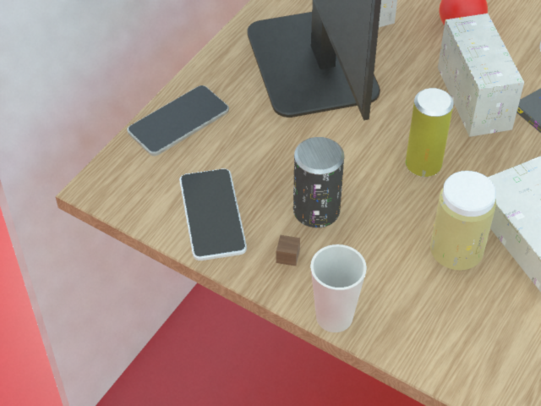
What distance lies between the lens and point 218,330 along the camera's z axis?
90.43 inches

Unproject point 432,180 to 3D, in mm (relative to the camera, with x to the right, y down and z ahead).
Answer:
(233, -32, 1525)

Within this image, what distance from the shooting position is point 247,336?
2287 millimetres

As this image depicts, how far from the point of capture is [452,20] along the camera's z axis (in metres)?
1.594

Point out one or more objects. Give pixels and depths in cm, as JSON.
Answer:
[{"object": "cup", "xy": [336, 273], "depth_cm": 134.8}, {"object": "phone", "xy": [212, 215], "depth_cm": 147.5}]

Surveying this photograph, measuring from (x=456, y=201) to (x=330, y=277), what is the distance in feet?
0.607

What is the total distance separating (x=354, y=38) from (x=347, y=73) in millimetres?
82

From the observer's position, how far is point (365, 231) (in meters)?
1.467

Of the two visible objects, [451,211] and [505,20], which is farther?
[505,20]

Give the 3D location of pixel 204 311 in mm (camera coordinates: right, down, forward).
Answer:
(-146, 239, 2327)

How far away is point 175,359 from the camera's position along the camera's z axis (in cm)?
225.0

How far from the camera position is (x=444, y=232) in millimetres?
1375

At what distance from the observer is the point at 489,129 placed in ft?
5.169

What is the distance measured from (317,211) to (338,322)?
0.171 meters

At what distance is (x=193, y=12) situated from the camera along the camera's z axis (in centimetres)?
183.7

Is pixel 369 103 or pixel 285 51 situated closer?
pixel 369 103

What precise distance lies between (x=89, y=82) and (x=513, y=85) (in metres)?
0.642

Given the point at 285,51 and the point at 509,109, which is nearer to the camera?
the point at 509,109
